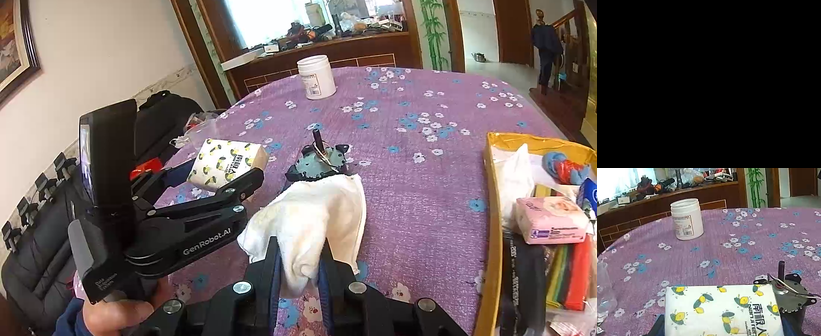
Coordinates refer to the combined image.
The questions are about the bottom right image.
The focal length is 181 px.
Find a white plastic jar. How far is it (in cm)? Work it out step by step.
Position in the image: (687, 220)
Edge pixels: (673, 222), (701, 216)
Apparent size = √((701 − 673)² + (222 − 216)²) = 29 px
Physical size ≈ 8.3 cm
Depth = focal length × physical size ÷ apparent size = 181 × 8.3 ÷ 29 = 51.8 cm
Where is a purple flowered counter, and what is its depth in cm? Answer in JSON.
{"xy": [756, 247], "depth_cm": 41.9}
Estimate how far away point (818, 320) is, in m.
0.211
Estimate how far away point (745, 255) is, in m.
0.392
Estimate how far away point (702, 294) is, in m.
0.113
